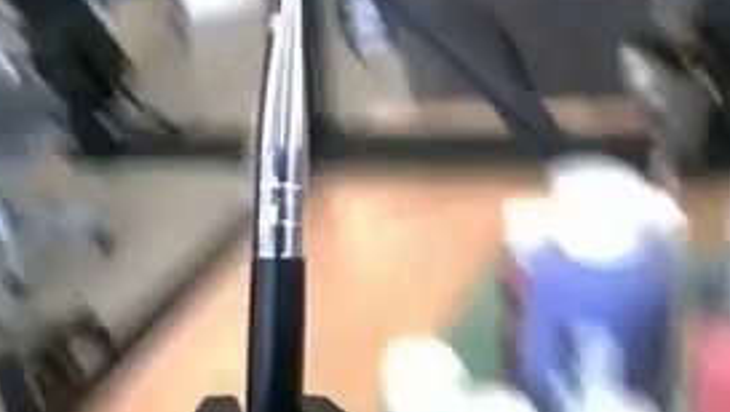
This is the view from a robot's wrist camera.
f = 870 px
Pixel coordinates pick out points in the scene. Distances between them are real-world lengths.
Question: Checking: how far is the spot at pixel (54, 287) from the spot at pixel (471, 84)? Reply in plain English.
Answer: The real-world distance between the spot at pixel (54, 287) and the spot at pixel (471, 84) is approximately 202.5 cm.

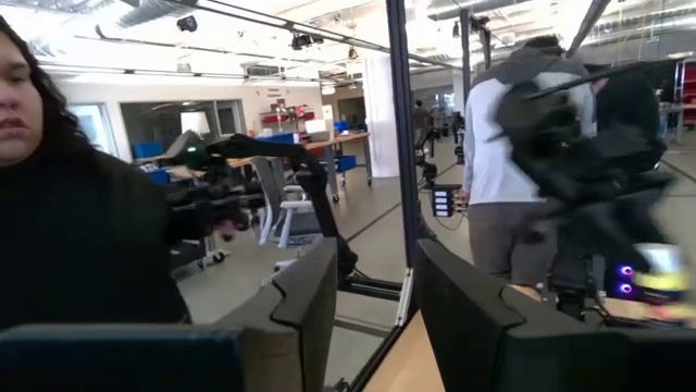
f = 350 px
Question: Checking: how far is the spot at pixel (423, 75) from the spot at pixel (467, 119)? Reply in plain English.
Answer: The real-world distance between the spot at pixel (423, 75) and the spot at pixel (467, 119) is approximately 388.3 cm.

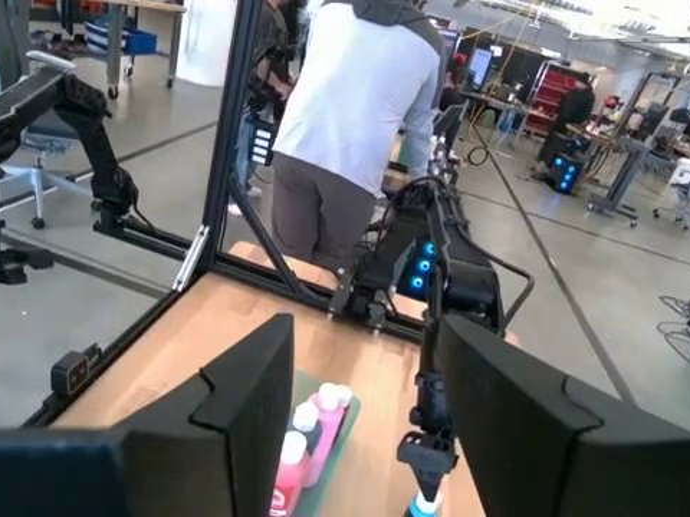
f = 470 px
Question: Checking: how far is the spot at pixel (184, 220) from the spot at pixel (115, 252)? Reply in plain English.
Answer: The real-world distance between the spot at pixel (184, 220) and the spot at pixel (115, 252) is approximately 56.3 cm.

